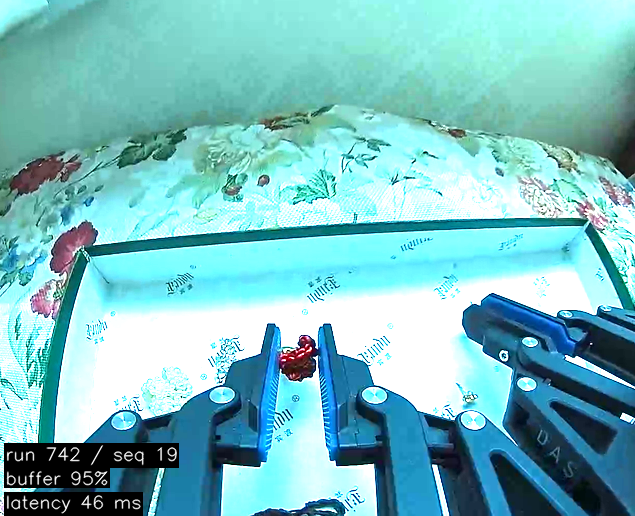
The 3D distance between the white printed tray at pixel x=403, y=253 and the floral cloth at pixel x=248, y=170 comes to 0.134 m.
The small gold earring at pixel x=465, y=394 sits 0.138 m from the camera.
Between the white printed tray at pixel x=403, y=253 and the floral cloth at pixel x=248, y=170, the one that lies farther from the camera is the floral cloth.
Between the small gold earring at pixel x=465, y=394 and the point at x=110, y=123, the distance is 0.417 m.
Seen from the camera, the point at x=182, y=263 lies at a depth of 0.150 m.
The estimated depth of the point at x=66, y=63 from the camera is 0.219 m.
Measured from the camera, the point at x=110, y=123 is 0.291 m away.
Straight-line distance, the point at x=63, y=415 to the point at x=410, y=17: 0.435 m.
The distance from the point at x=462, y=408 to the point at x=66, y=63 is 0.458 m.
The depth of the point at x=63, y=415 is 0.096 m.
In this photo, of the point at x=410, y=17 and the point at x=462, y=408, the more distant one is the point at x=410, y=17.
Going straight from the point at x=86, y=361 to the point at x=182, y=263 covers 0.074 m.
